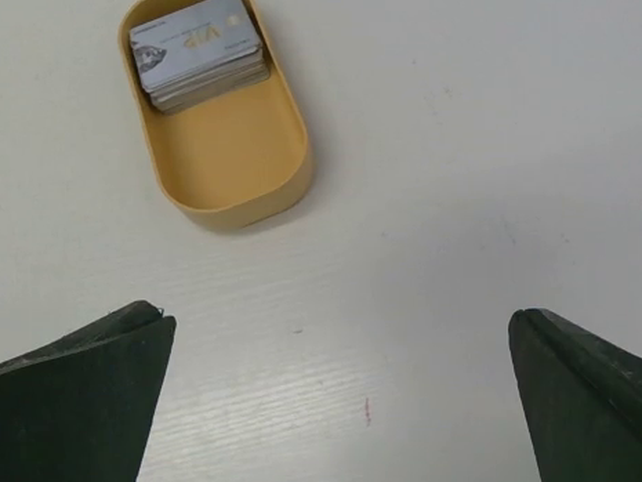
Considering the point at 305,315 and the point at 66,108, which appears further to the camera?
the point at 66,108

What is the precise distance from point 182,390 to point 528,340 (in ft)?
0.960

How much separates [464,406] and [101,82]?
0.360m

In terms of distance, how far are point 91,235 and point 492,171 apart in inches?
11.18

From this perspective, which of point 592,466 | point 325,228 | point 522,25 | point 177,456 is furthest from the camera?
point 522,25

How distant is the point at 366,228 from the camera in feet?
1.321

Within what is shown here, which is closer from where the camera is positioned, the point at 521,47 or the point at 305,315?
the point at 305,315

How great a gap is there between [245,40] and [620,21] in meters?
0.278

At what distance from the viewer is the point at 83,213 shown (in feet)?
1.425

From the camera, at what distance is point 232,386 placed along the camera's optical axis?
0.380 m

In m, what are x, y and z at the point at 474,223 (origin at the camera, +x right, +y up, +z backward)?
(0.103, 0.012, -0.395)

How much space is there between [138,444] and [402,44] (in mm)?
385

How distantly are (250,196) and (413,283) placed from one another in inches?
4.96

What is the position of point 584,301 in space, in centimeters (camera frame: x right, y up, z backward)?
(16.7, -3.8, -36.8)

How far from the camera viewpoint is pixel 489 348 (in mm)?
366

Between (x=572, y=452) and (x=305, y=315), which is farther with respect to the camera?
(x=305, y=315)

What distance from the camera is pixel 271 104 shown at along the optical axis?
433mm

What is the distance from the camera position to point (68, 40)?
48.9 cm

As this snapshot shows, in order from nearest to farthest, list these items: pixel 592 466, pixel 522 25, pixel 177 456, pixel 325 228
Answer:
pixel 592 466 → pixel 177 456 → pixel 325 228 → pixel 522 25

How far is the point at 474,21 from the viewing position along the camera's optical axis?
1.467 ft

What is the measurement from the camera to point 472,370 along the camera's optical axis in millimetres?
363

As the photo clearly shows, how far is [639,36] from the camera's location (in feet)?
1.395

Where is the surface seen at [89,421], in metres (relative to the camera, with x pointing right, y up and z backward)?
(-0.040, -0.031, -0.105)
